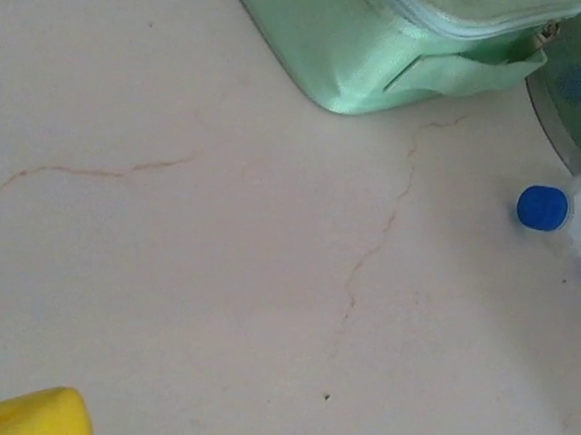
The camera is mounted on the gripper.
Vertical direction in the photo, the mint-green zip case at (388,3) to the blue cap at (543,205): down.
With respect to the blue cap at (543,205), the mint-green zip case at (388,3) is positioned to the left in the frame.
